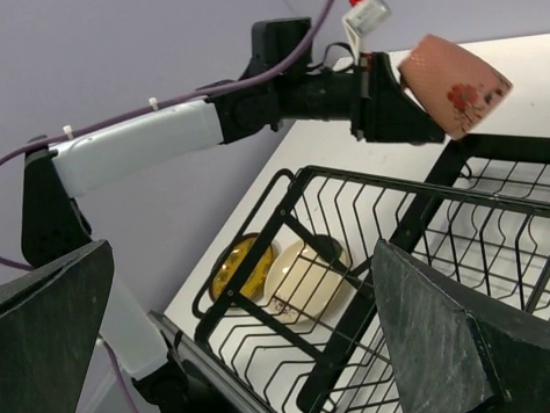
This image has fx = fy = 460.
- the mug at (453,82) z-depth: 47cm.
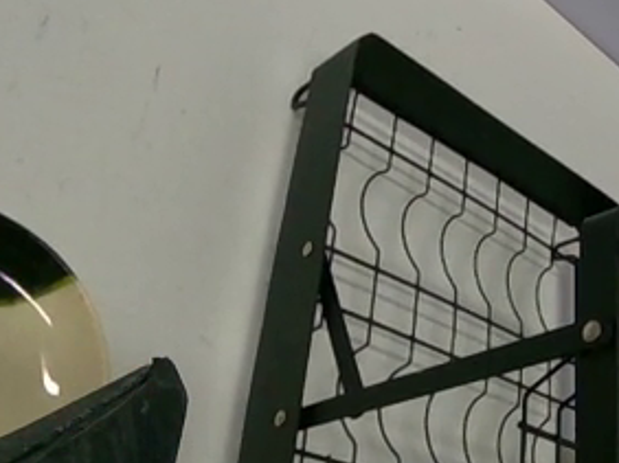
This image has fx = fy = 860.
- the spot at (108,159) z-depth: 48cm.
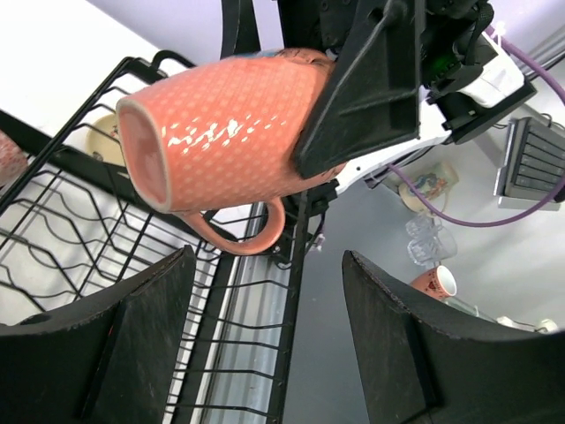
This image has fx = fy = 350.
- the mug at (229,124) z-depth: 14cm.
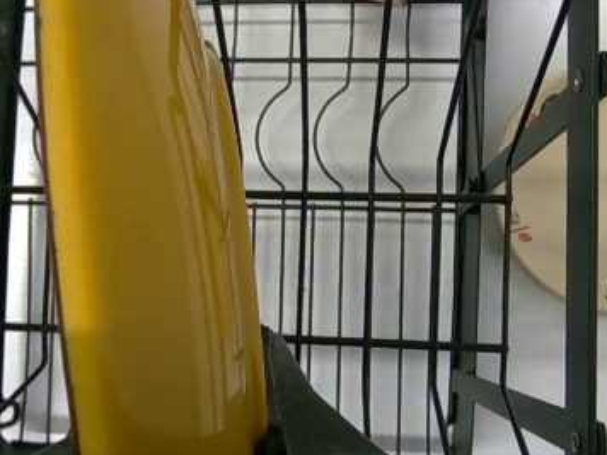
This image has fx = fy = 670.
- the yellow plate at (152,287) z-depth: 7cm.
